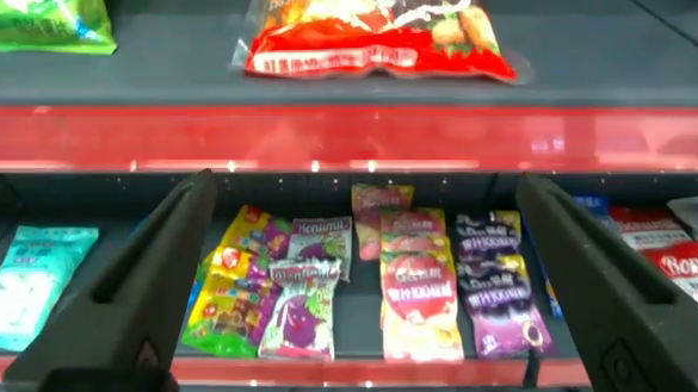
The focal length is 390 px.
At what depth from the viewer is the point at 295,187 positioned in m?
0.693

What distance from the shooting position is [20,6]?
0.329 m

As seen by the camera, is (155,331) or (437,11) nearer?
(155,331)

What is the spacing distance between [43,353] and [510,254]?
661mm

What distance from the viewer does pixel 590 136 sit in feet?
0.955

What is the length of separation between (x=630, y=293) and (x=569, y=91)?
0.220 metres

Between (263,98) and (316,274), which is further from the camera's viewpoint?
(316,274)

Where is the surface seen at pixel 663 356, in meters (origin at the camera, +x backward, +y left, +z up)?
(-0.069, -0.055, -0.028)

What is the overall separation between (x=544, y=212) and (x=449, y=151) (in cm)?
15.4

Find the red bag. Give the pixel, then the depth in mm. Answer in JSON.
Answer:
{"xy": [375, 29], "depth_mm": 276}

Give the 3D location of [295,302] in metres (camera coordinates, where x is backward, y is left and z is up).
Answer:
(-0.563, 0.078, -0.154)

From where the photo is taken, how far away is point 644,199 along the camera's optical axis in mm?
761

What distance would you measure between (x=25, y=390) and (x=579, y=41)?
1.208ft

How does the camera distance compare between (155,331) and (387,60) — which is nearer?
(155,331)

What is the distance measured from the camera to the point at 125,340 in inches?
2.77

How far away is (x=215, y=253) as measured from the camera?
1.996ft

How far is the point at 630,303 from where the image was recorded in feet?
0.257

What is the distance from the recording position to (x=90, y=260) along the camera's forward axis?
2.017 feet
